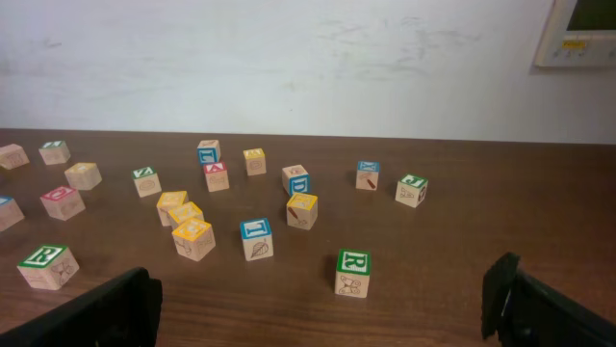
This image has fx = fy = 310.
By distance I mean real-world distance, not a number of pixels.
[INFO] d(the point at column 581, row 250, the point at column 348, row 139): 0.389 meters
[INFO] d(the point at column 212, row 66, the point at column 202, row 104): 0.080 meters
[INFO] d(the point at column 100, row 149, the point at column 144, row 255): 0.351 meters
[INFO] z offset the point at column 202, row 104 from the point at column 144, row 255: 0.286 meters
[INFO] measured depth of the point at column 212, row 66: 0.592 meters
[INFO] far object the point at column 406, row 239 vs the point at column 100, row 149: the point at column 100, row 149
